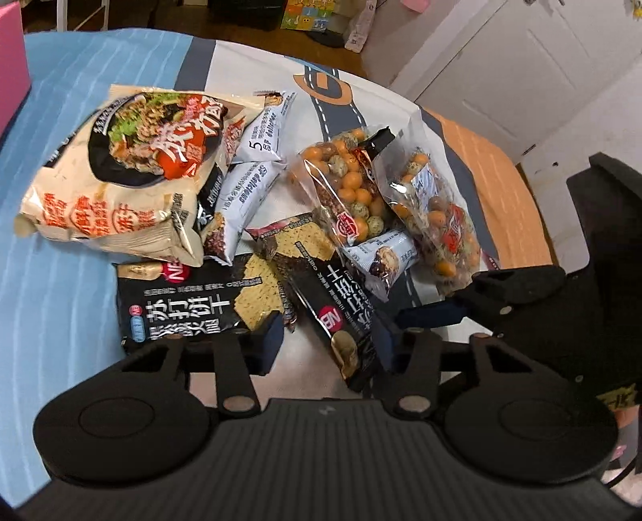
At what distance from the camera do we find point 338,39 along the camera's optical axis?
1337mm

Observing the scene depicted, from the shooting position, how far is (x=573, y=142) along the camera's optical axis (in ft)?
3.77

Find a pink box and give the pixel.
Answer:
(12, 64)

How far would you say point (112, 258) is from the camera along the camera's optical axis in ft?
0.54

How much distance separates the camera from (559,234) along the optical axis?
50.42 inches

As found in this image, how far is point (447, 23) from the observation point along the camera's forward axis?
2.689 ft

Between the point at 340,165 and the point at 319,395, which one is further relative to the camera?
the point at 340,165

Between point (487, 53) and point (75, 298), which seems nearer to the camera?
point (75, 298)

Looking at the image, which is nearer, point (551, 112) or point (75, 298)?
point (75, 298)

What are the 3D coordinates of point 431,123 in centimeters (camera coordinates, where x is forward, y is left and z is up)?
(41.0, -16.2, 19.2)

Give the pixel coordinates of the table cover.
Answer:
(60, 280)

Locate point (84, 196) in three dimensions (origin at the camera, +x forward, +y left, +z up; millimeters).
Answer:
(127, 136, 29)

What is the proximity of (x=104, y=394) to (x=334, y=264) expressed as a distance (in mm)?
172

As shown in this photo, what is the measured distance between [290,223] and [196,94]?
0.432ft

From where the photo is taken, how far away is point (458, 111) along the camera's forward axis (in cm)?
120.0

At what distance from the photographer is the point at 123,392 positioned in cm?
5.6

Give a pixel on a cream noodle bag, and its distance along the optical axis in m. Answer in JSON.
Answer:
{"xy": [120, 172], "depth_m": 0.141}

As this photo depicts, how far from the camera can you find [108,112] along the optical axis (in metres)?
0.16

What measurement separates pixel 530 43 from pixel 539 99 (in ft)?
1.16
